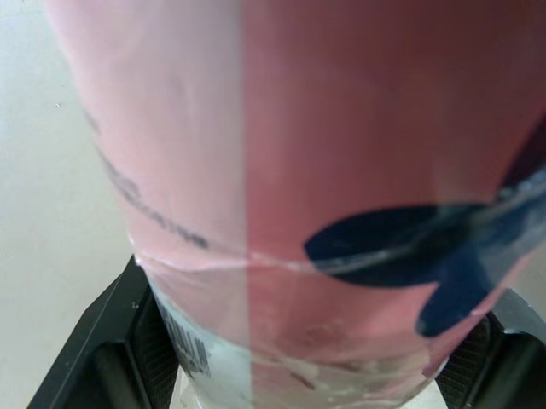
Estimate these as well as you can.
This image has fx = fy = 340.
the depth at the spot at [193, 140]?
5.5 centimetres
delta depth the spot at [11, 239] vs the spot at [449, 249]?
5.4 centimetres
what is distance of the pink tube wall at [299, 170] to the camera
5.2 centimetres
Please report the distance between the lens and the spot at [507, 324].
6.1 centimetres
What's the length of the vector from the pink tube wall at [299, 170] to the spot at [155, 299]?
3.9 centimetres
